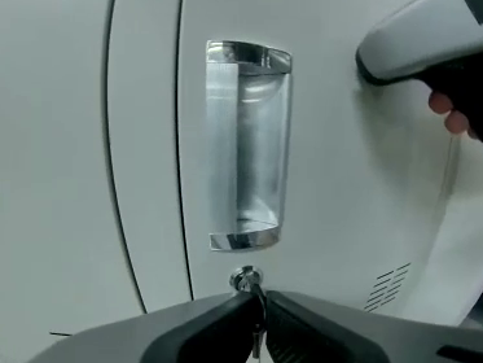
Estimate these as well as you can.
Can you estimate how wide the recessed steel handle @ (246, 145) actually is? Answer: 44 mm
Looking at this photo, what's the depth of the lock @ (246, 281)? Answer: 135 mm
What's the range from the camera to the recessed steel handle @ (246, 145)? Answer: 102 mm
